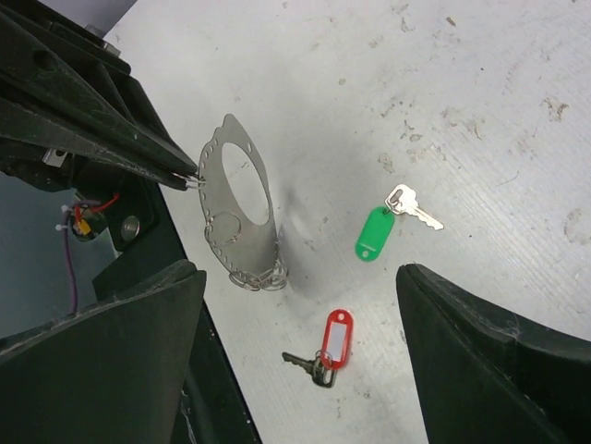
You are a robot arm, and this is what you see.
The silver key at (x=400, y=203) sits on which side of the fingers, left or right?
right
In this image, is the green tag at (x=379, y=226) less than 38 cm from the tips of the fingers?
Yep.
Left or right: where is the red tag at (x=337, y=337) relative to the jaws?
right
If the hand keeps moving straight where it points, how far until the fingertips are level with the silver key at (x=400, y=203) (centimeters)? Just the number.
14.8
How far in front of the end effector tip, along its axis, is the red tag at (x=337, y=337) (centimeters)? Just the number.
5.9
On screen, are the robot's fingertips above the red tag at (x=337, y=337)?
Yep.
